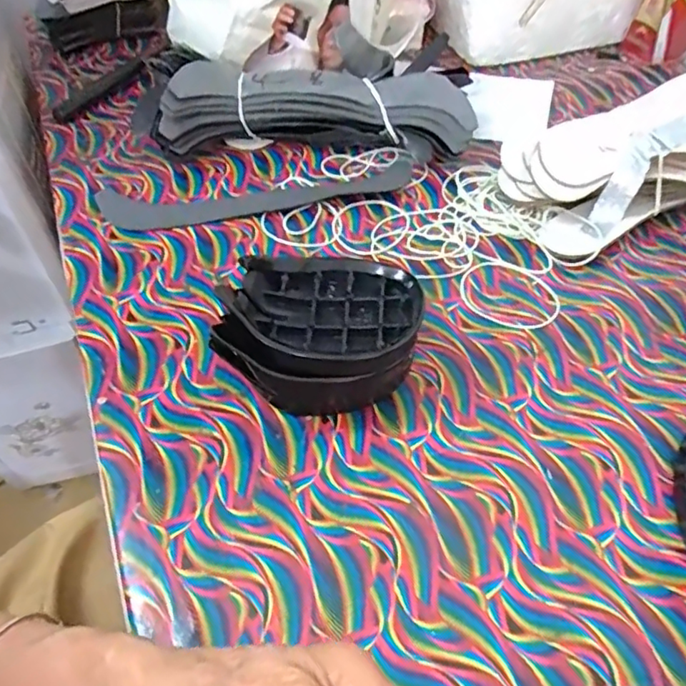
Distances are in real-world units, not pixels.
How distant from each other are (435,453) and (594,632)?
0.13m

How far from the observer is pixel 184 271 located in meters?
0.48

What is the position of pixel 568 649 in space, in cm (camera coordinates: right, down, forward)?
(12.3, 16.8, 30.7)

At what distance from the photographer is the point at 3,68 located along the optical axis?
633 mm

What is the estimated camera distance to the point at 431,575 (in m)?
0.33

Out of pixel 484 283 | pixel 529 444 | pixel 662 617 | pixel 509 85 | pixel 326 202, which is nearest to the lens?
pixel 662 617

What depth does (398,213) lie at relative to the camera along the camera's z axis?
0.53 m

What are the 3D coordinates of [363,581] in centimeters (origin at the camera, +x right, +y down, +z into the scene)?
(1.2, 14.0, 32.9)

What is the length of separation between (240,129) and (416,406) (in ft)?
1.18

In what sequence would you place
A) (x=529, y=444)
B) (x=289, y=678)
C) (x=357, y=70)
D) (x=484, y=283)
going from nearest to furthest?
(x=289, y=678) → (x=529, y=444) → (x=484, y=283) → (x=357, y=70)

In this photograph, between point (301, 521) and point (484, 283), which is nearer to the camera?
point (301, 521)

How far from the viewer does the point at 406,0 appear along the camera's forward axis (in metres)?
0.72

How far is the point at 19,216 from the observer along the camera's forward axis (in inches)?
26.08

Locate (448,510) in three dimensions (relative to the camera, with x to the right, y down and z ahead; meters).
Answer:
(0.067, 0.106, 0.355)

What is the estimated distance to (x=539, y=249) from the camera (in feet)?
1.66

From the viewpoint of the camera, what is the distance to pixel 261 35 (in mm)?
578

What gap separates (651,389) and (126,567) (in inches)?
14.95

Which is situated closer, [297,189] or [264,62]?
[297,189]

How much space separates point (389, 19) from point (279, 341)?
556 millimetres

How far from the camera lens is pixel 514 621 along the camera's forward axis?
0.32 meters

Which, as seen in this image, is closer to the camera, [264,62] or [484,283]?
[484,283]

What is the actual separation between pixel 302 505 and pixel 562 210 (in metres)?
0.37

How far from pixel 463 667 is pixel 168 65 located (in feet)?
1.86
